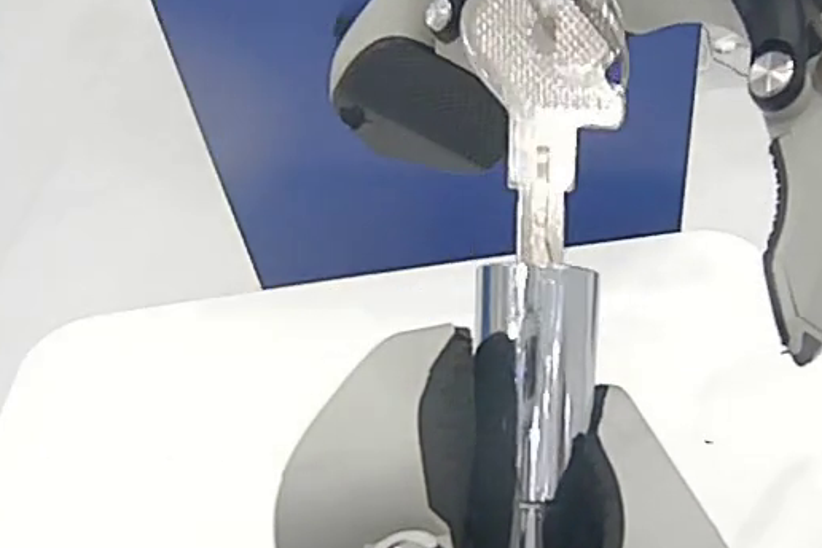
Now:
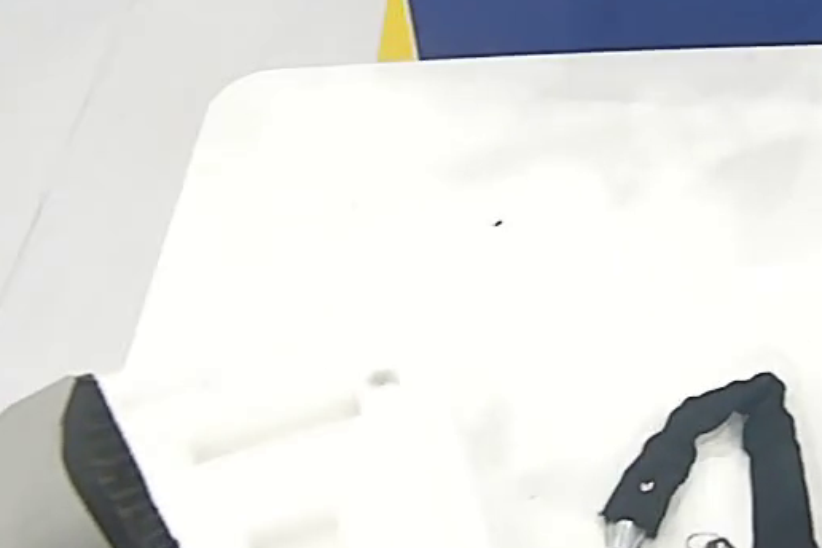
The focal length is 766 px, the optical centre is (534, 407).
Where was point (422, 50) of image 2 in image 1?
[263, 279]
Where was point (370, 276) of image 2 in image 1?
[182, 535]
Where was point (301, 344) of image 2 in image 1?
out of view
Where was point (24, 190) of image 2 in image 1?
out of view
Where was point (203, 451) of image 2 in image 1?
out of view
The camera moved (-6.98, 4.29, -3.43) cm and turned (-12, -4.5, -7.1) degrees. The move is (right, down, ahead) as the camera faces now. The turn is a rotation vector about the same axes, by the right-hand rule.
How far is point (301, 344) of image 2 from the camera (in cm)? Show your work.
In image 1: out of view, so can't triangulate
Depth ≈ 45.2 cm
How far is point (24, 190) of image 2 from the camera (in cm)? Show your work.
In image 1: out of view, so can't triangulate
Depth ≈ 143.4 cm
